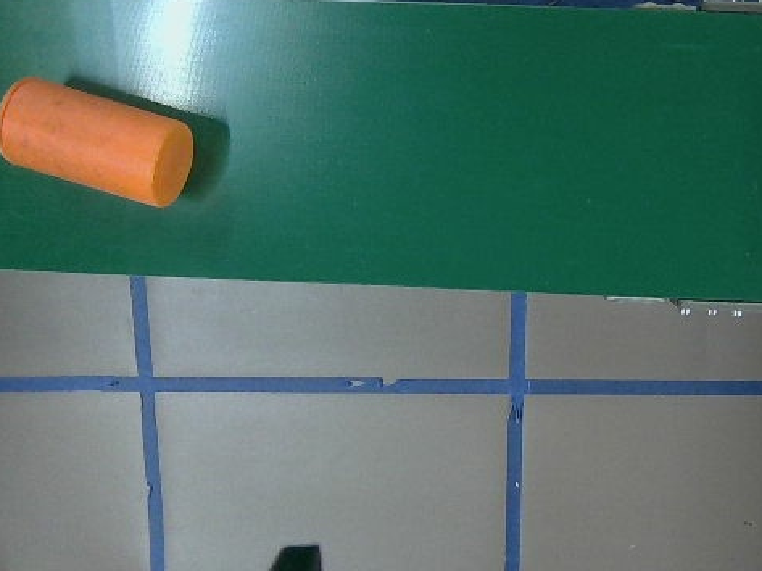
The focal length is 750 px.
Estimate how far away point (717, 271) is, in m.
0.40
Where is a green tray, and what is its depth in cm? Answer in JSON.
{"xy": [387, 142], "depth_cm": 39.8}
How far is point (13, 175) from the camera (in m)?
0.41
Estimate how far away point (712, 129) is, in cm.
39.4
